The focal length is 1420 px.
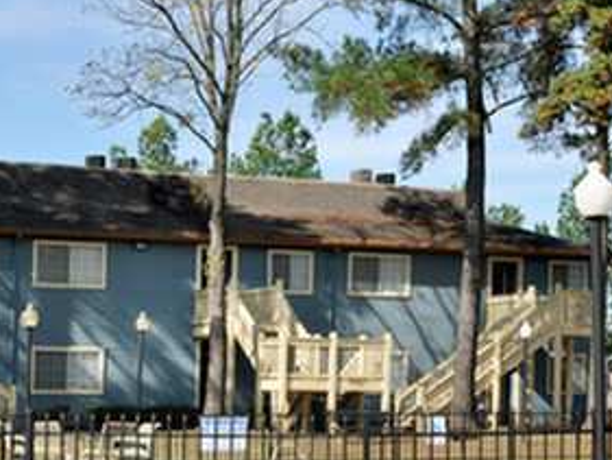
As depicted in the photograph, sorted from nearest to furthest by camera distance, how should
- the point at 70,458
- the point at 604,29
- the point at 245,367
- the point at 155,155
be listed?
the point at 70,458 < the point at 604,29 < the point at 245,367 < the point at 155,155

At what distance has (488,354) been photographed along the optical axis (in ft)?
122

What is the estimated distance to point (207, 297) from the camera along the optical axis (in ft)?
126

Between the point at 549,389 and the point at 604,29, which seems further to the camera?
the point at 549,389

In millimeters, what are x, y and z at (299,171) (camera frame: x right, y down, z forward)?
(-349, -3166, 76328)

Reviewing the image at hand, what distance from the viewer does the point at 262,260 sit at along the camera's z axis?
40398 mm

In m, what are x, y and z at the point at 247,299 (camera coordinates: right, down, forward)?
(-1.57, 1.86, 38.01)

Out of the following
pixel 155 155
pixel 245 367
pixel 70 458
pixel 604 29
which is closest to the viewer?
pixel 70 458

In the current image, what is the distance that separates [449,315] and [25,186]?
12.9 meters

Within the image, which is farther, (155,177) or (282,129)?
(282,129)

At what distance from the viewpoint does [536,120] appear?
35833mm

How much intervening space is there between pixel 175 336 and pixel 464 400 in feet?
29.6

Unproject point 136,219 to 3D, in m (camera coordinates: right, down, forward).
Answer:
(-4.76, -0.31, 39.84)

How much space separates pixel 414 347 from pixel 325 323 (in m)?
2.87

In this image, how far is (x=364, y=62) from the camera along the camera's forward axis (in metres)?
35.4

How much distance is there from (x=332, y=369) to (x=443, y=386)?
15.5 ft

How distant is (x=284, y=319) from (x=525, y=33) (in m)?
9.88

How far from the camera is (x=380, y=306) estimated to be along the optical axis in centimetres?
4140

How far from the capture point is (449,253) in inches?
1657

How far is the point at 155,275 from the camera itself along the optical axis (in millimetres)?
39404

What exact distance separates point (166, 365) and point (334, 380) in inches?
322

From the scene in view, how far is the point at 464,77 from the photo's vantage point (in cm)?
3587

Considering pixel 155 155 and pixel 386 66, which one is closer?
pixel 386 66
